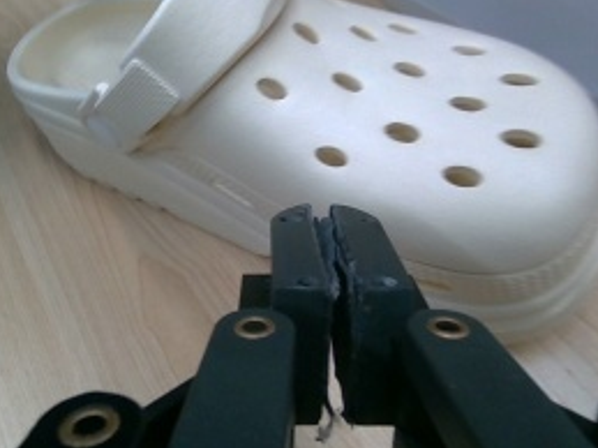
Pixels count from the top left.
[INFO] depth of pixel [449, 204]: 5 inches
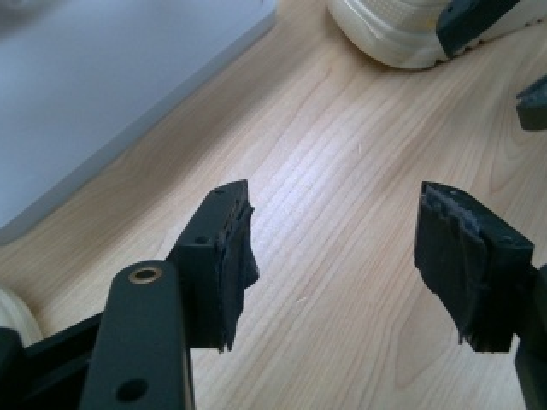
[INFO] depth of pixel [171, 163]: 8 inches
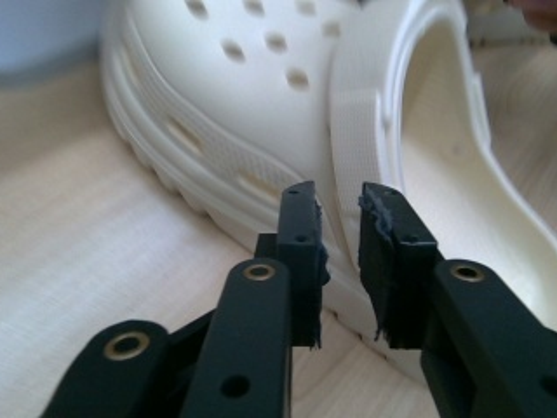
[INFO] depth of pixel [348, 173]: 5 inches
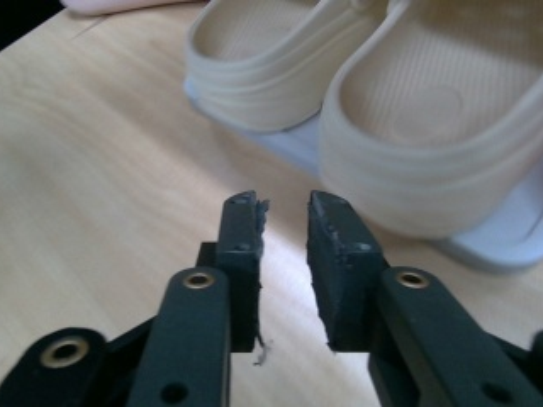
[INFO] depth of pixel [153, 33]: 13 inches
